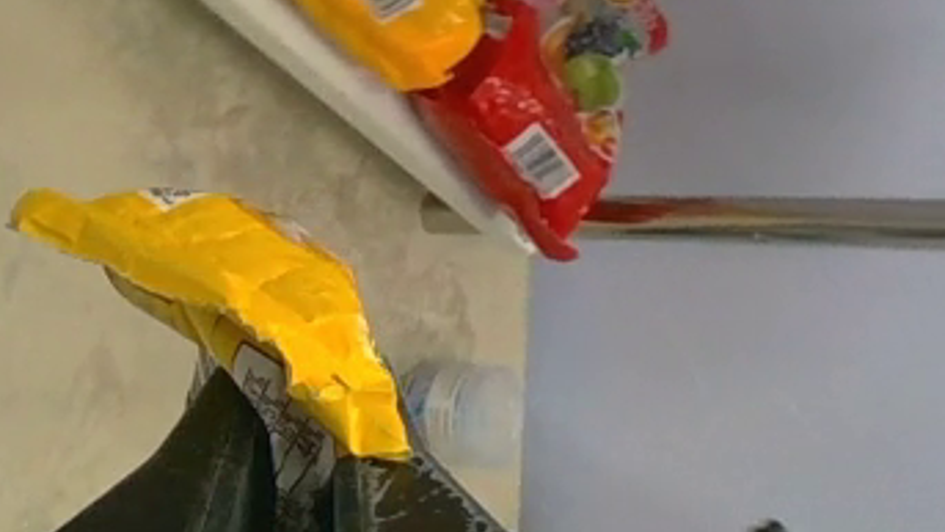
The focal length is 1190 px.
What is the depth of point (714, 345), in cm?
78.1
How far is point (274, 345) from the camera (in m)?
0.120
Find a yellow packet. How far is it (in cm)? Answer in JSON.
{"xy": [224, 274], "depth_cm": 12.6}
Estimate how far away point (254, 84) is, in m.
0.585
